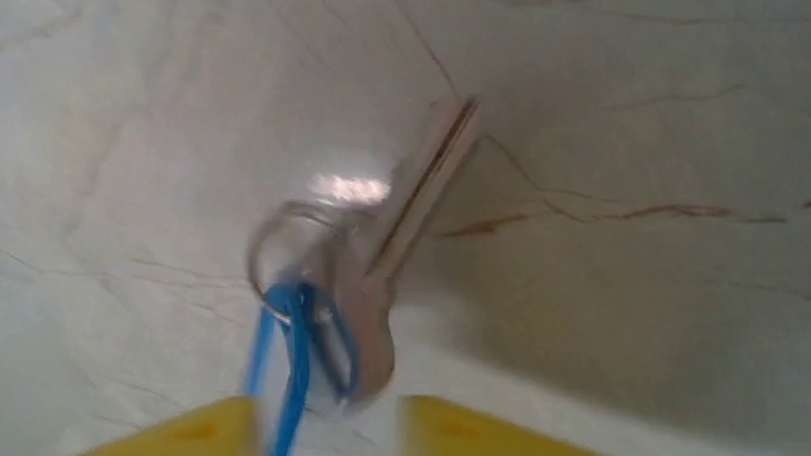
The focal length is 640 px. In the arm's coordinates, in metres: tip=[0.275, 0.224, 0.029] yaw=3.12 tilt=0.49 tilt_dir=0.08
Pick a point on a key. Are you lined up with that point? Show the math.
Key: at (355, 266)
Going straight down, the gripper lands at: (381, 346)
Error right in the image ≈ -0.005 m
Error up in the image ≈ 0.015 m
Image right, in the arm's axes = (cos(yaw), sin(yaw)) = (cos(3.12), sin(3.12)) = (-1.000, 0.022)
Image up, in the arm's axes = (-sin(yaw), cos(yaw)) = (-0.022, -1.000)
Move = error right × image right + error up × image up = -0.005 × (-1.000, 0.022) + 0.015 × (-0.022, -1.000) = (0.005, -0.015) m
Target = tip + move = (0.275, 0.224) + (0.005, -0.015) = (0.280, 0.209) m
Length of the move = √(0.005² + (-0.015)²) = 0.016 m
Lined up (within 0.02 m)? 0.016 < 0.02, so yes
